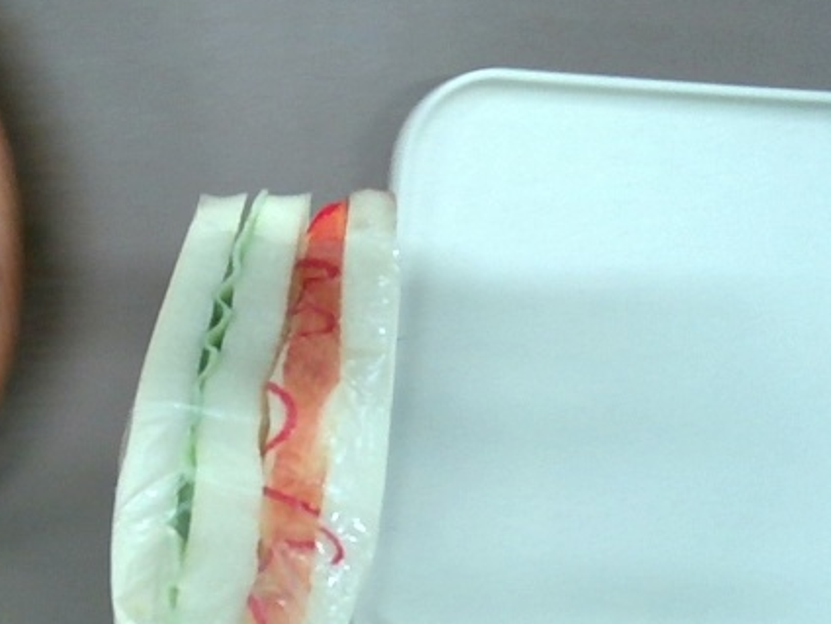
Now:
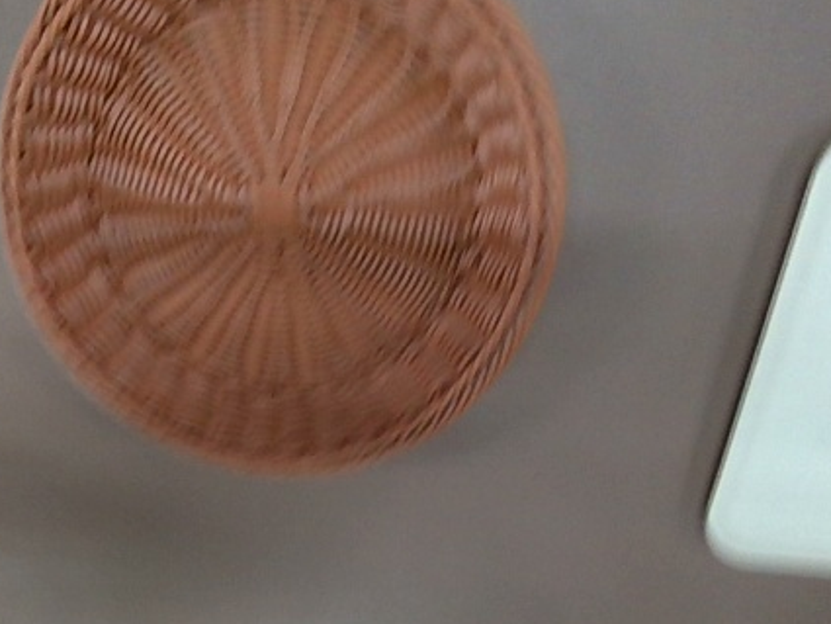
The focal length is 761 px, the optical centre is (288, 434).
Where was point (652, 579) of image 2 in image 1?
out of view
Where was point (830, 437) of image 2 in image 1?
[486, 513]
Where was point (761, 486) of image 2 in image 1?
[413, 579]
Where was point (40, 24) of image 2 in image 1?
out of view
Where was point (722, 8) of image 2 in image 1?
out of view
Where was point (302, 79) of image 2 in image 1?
out of view
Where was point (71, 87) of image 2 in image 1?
out of view
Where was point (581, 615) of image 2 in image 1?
out of view
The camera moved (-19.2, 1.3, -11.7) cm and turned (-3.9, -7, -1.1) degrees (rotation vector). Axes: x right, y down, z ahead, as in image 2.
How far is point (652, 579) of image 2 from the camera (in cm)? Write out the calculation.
In image 1: out of view, so can't triangulate
Depth by eye ≈ 50.8 cm
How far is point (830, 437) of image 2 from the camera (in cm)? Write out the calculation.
In image 1: (486, 513)
Lens distortion: small
Without the rotation = (486, 513) rotated by (3.9, 7, 1.1) degrees = (587, 468)
Disparity in x = 587 - 830 = -243 px
Pixels from centre = 587 - 288 = 299 px
Depth = (focal length × move right - pixels from centre × move ahead) / disparity = (761 × (-19.2) - 299 × (-11.7)) / (-243) = (-14611.2 - (-3498.3)) / (-243) = -11112.9 / (-243) = 45.7 cm
